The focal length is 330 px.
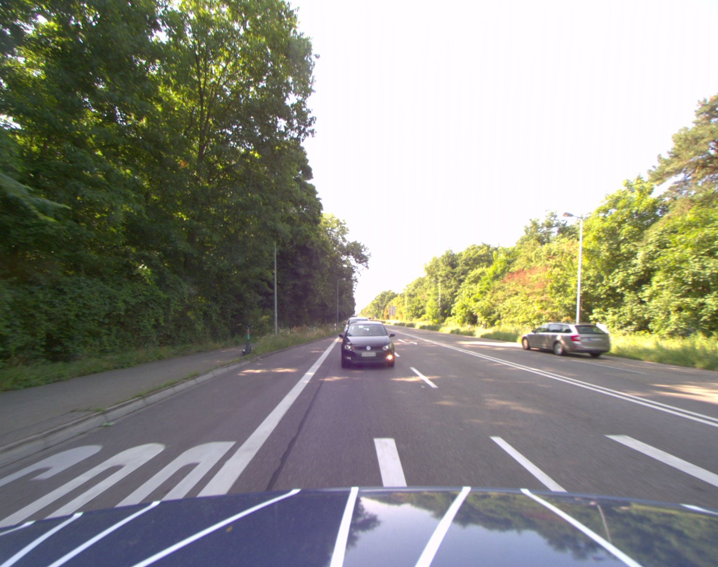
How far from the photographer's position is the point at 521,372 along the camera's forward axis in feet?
31.1

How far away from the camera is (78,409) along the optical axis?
5.64 m

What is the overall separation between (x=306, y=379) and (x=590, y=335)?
35.0 feet

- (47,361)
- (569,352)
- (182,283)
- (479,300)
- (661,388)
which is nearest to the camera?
(661,388)

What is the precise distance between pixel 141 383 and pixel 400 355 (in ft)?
31.7

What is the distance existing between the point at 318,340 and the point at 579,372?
1630 centimetres

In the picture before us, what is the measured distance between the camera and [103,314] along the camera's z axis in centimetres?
1066

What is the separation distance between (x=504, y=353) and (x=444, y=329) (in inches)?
1064

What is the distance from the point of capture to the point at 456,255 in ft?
210

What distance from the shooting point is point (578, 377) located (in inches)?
349

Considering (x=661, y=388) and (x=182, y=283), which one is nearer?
(x=661, y=388)

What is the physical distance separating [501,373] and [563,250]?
92.2 ft

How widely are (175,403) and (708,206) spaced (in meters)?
27.7

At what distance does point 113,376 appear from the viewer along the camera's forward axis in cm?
914

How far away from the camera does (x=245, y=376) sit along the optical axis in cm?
972

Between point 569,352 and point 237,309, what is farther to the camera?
point 237,309

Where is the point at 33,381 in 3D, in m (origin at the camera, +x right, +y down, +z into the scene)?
(-7.50, 2.26, 7.31)

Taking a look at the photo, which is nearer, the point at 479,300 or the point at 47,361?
the point at 47,361

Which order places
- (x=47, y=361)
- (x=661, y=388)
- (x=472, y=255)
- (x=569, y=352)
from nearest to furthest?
(x=661, y=388) < (x=47, y=361) < (x=569, y=352) < (x=472, y=255)

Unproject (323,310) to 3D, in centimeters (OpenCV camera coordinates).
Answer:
(-516, 398, 4818)

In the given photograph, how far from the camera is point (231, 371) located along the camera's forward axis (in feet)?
33.5

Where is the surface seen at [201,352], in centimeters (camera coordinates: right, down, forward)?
(-743, 330, 1525)

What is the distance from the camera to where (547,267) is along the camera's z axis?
29757 mm
